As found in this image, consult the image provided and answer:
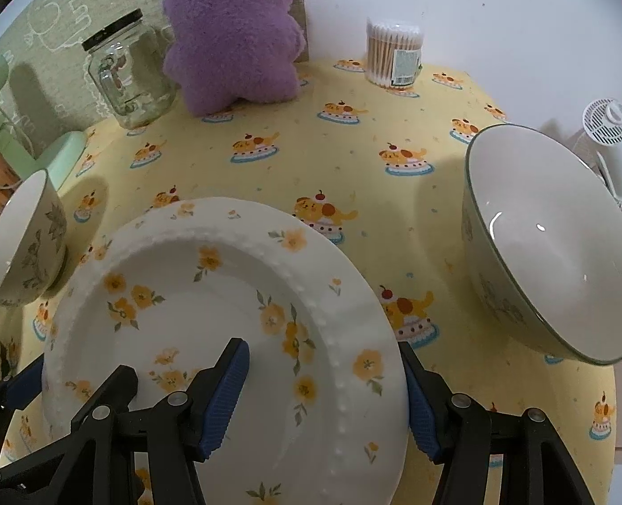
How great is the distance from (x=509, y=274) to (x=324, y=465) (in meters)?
0.09

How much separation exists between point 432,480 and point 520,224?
0.14 meters

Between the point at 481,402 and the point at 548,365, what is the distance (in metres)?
0.06

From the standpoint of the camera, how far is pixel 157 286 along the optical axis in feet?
0.44

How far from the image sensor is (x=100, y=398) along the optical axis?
0.08m

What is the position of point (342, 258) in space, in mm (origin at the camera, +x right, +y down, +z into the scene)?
(13, 3, 113)

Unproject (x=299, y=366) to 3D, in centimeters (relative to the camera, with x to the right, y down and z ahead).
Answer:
(-0.5, 4.7, 10.6)

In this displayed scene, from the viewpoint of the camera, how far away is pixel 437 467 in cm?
9.3

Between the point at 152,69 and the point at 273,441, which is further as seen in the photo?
the point at 152,69

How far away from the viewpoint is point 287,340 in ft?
0.37

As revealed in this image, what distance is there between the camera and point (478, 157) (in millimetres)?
97

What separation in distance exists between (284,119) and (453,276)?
0.18 metres

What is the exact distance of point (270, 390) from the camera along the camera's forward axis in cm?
10.8

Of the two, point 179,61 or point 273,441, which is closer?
point 273,441

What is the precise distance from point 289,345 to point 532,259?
5.65 inches

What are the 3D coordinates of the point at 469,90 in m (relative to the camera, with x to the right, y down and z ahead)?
(0.180, -0.193, 0.239)

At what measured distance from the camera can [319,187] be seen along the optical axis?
6.91 inches

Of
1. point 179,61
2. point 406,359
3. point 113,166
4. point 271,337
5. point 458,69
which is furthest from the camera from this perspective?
point 458,69

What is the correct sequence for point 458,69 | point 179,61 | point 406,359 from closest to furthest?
point 406,359 → point 179,61 → point 458,69

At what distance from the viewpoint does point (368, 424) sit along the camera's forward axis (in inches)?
3.09

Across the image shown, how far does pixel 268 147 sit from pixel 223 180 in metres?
0.04

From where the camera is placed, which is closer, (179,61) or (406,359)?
(406,359)

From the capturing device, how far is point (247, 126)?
21.6cm
